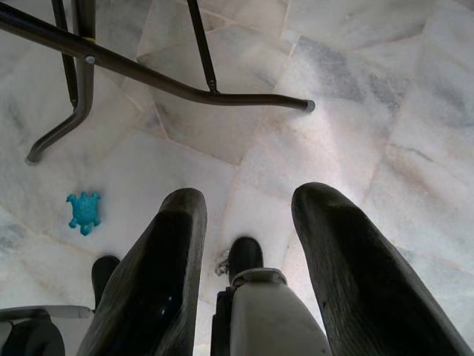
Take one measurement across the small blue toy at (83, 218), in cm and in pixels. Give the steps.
Real size ≈ 9.2 cm
Opposite edges: (83, 191), (83, 234)
Apparent size = 234 - 191 = 43 px
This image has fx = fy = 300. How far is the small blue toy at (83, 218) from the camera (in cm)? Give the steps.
Depth = focal length · real size / apparent size = 300 · 9.2 / 43 = 64.2 cm
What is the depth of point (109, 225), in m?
0.651
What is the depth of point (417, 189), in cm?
65.3
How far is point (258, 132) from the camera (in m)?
0.666
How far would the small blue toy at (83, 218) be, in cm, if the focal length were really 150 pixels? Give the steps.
Depth = focal length · real size / apparent size = 150 · 9.2 / 43 = 32.1 cm
